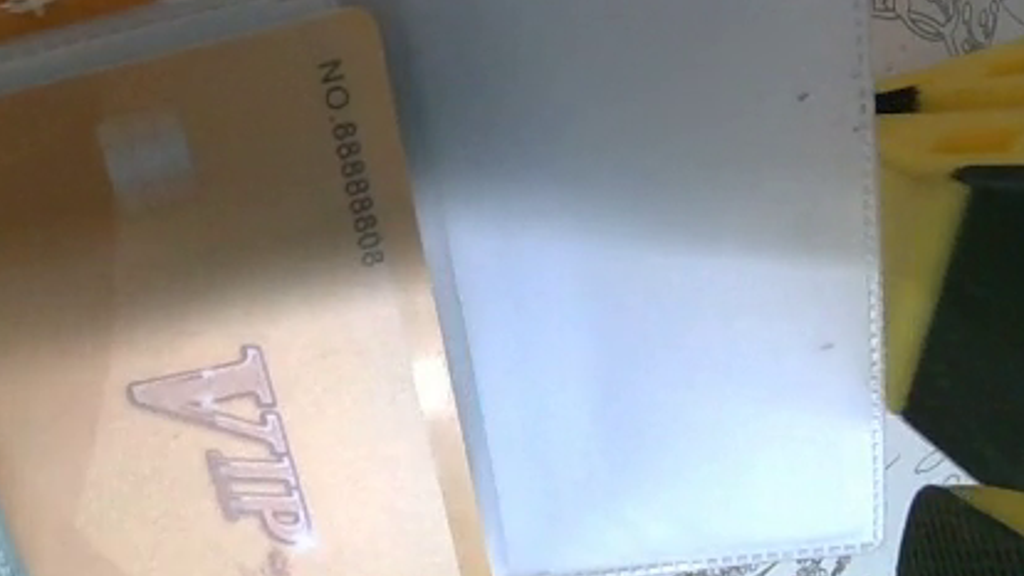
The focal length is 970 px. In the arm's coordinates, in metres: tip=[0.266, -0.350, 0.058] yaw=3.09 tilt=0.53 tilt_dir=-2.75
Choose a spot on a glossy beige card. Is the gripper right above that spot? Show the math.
Glossy beige card: at (162, 258)
Spot straight below the gripper: (338, 437)
Gap right in the picture ≈ -0.018 m
Gap up in the picture ≈ 0.025 m
Picture right, in the arm's axes = (cos(yaw), sin(yaw)) = (cos(3.09), sin(3.09)) = (-0.999, 0.052)
Picture up, in the arm's axes = (-sin(yaw), cos(yaw)) = (-0.052, -0.999)
Move = gap right · picture right + gap up · picture up = -0.018 · (-0.999, 0.052) + 0.025 · (-0.052, -0.999) = (0.017, -0.026) m
Target = tip + move = (0.266, -0.350) + (0.017, -0.026) = (0.283, -0.376) m
Distance to move = √(0.017² + (-0.026)²) = 0.031 m
Lined up (within 0.02 m)? 0.031 ≥ 0.02, so no
